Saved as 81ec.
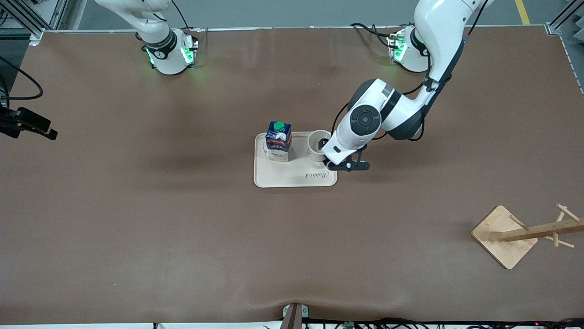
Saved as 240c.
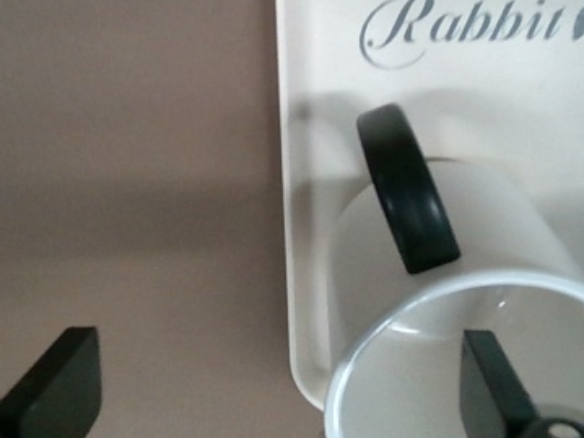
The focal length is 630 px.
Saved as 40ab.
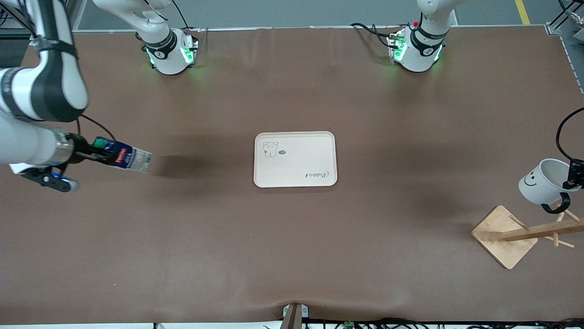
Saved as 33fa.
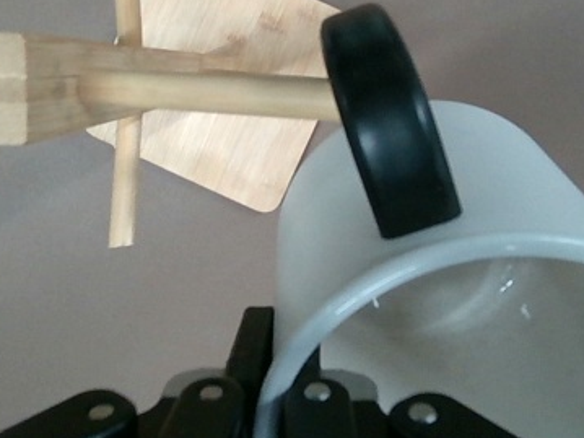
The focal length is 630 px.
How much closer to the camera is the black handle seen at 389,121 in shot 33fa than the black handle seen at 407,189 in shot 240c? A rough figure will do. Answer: 0.06 m
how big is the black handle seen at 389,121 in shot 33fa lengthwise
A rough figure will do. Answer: roughly 0.05 m
